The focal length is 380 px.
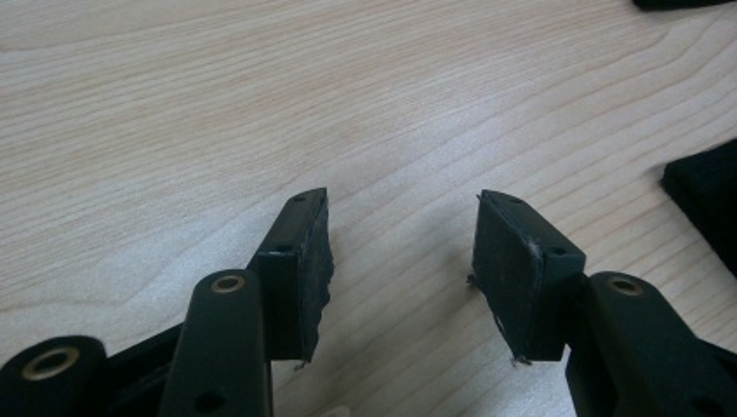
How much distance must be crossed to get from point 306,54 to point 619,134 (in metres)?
0.116

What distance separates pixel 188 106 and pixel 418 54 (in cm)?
8.5

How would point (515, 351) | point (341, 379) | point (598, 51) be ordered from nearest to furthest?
1. point (515, 351)
2. point (341, 379)
3. point (598, 51)

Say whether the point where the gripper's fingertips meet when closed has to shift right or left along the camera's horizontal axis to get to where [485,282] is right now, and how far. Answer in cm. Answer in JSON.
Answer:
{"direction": "right", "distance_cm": 1.9}

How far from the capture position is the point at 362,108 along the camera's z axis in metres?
0.132

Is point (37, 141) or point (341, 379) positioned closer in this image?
point (341, 379)

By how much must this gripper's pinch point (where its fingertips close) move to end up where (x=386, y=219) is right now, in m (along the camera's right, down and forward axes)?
(-0.004, -0.004, 0.002)

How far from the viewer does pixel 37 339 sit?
98 mm

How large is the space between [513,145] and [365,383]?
0.089 m

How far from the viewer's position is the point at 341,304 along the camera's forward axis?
105mm

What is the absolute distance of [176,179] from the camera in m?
0.118

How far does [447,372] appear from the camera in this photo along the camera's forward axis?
0.326 feet

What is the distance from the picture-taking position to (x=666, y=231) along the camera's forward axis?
118 millimetres

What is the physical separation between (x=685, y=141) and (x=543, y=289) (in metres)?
0.109

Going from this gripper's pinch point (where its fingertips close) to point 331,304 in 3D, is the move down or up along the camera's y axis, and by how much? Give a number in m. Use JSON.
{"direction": "down", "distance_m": 0.019}

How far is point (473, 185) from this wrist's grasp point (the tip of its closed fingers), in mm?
30

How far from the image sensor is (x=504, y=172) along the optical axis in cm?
12.4

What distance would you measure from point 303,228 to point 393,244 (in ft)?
0.138

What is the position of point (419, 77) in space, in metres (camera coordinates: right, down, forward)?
(0.019, -0.048, 0.139)

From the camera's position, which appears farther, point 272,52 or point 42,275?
point 272,52

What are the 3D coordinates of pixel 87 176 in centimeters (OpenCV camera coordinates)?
(-8.8, -1.0, 11.7)

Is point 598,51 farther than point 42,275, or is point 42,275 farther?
point 598,51

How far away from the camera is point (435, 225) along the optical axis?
11.6 cm

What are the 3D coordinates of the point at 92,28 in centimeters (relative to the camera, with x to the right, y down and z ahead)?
(-10.4, -6.8, 14.1)

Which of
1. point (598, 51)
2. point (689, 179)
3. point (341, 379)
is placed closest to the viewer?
point (341, 379)

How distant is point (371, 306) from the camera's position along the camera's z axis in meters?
0.105

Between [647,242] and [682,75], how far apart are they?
7.7 centimetres
